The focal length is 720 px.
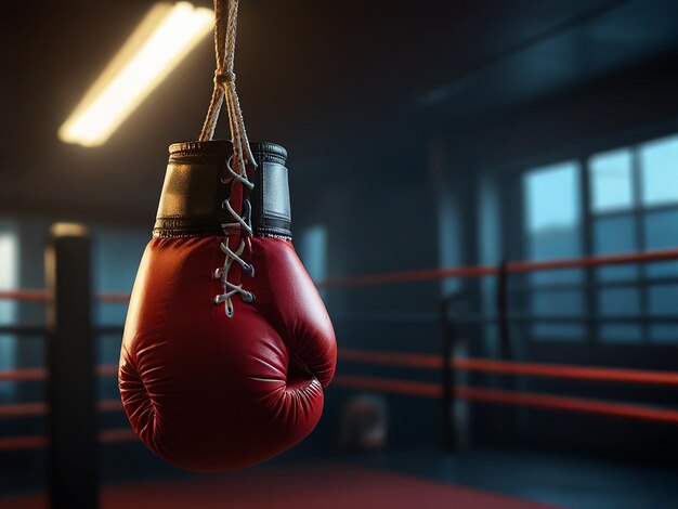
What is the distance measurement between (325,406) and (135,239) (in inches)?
107

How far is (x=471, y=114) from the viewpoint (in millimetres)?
4961

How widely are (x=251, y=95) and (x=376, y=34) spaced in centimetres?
118

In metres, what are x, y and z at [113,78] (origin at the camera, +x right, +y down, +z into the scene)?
(-1.14, -0.89, 3.65)

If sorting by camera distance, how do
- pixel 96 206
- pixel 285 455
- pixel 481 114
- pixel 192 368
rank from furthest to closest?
pixel 96 206
pixel 481 114
pixel 285 455
pixel 192 368

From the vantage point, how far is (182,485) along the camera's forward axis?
10.5 feet

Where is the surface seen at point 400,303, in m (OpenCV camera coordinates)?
(0.49, 0.40, 5.81)

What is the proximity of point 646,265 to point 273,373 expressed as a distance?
148 inches

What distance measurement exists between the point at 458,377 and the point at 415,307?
1.00 meters

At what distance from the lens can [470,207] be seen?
5.22 metres

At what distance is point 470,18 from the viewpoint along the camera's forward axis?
313cm

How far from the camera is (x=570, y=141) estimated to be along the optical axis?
4547mm

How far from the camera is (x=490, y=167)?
5.14 metres

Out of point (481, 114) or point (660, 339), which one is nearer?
point (660, 339)

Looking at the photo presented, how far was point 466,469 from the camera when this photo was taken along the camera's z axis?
11.9ft

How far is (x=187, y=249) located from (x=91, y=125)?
3.94m

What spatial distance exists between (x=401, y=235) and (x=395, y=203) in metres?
0.28

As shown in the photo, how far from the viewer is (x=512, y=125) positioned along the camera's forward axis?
494cm

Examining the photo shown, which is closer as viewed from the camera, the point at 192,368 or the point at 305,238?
the point at 192,368

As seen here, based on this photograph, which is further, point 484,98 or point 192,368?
point 484,98

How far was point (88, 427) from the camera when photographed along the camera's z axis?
2166 mm

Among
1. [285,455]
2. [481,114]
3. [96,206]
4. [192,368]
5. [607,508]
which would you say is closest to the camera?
[192,368]

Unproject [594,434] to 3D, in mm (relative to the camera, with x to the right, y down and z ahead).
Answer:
(1534, 1085, 4355)
